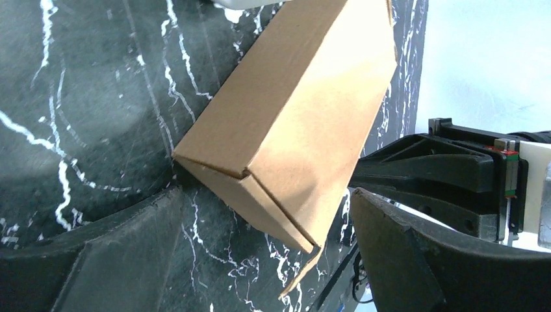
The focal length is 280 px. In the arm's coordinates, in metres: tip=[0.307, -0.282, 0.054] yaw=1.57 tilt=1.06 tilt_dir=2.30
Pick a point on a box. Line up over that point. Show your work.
Box: pixel (270, 145)
Where the gripper would land: (265, 192)
Error right in the image ≈ -0.013 m
Error up in the image ≈ 0.029 m
Image right, in the arm's axes = (cos(yaw), sin(yaw)) = (cos(1.57), sin(1.57)) = (0.001, 1.000)
Image up, in the arm's axes = (-sin(yaw), cos(yaw)) = (-1.000, 0.001)
Move = error right × image right + error up × image up = -0.013 × (0.001, 1.000) + 0.029 × (-1.000, 0.001) = (-0.029, -0.013) m
Target = tip + move = (0.307, -0.282) + (-0.029, -0.013) = (0.278, -0.295) m
Distance to move = √((-0.029)² + (-0.013)²) = 0.032 m
Lined up before moving (within 0.02 m)? 0.032 ≥ 0.02, so no
